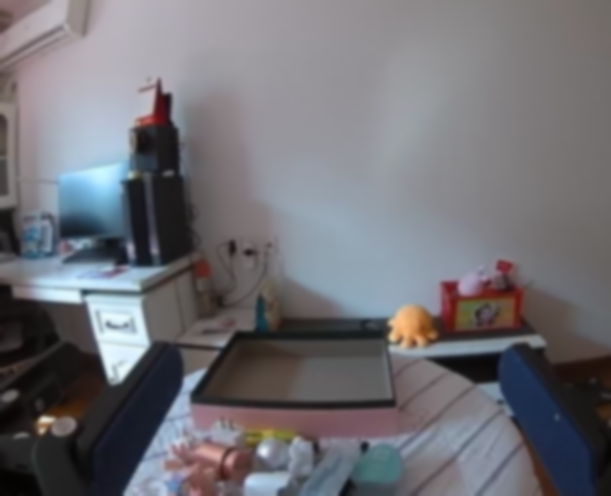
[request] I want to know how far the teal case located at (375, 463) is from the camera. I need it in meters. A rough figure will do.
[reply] About 0.4 metres.
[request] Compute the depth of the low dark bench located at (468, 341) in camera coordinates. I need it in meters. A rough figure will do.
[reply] It's 1.3 metres away.
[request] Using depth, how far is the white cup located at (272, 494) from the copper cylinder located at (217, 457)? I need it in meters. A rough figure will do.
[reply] I get 0.1 metres.
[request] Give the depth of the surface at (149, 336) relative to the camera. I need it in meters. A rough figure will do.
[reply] I'd say 1.3 metres.
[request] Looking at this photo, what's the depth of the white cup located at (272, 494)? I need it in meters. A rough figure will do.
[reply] About 0.3 metres from the camera.
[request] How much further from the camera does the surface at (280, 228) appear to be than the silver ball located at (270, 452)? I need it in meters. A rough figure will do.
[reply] I'd say 1.3 metres.
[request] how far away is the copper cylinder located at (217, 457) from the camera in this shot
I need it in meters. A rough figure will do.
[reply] Roughly 0.4 metres.
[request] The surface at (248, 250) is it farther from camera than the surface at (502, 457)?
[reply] yep
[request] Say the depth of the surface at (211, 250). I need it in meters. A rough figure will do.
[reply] That's 1.8 metres.
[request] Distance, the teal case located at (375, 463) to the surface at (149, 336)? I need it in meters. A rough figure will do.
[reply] My estimate is 1.2 metres.
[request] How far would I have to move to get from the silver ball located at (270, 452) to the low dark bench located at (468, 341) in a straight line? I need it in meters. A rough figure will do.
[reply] 1.2 metres or so.
